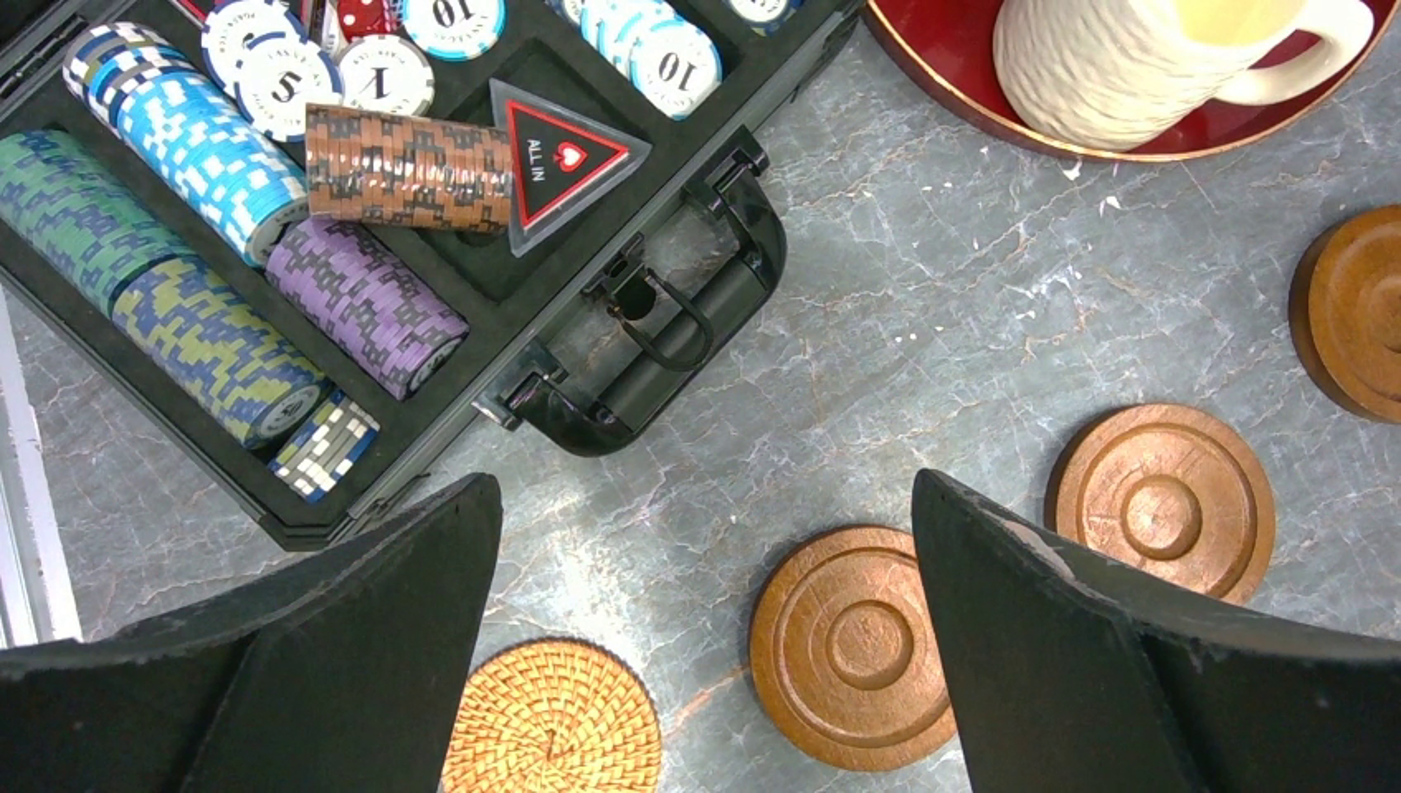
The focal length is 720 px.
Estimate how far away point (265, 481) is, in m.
0.267
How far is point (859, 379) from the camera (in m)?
0.340
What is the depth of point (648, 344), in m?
0.308
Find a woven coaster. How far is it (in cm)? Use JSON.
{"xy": [557, 734], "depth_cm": 31.5}
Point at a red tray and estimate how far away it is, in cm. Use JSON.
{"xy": [930, 32], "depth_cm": 34.8}
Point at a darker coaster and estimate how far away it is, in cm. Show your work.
Pixel: (1345, 296)
Edges: (1345, 223), (1345, 407)
Apparent size = 407 - 223 = 184 px
Actual size: about 9.1 cm
Distance from the camera = focal length * actual size / apparent size = 720 * 9.1 / 184 = 35.6 cm
